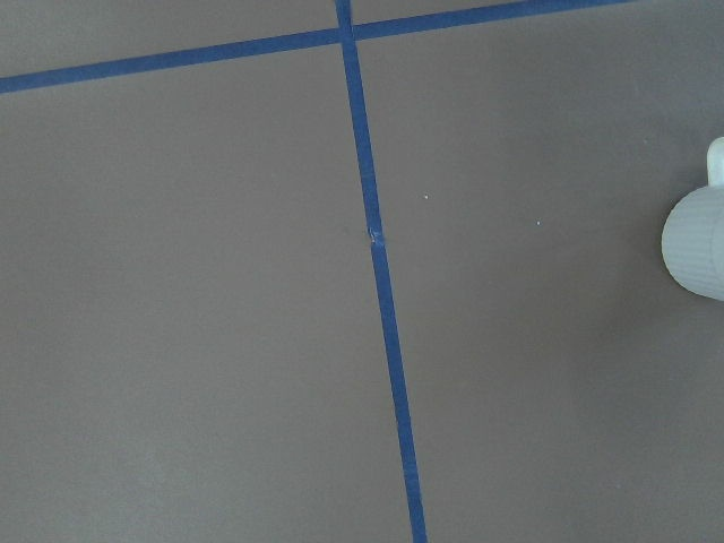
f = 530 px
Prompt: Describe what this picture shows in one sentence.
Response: A plain grey-brown surface is crossed by blue lines, with a white cup partly in view at the right edge.

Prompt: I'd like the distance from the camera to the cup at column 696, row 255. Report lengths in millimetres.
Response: 331mm

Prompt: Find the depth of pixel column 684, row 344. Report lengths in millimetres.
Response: 369mm

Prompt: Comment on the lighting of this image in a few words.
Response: Dim and fairly even.

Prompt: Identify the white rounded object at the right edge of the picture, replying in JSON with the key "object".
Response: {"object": "cup"}

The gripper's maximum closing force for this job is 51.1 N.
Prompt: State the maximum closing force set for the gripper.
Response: 51.1 N

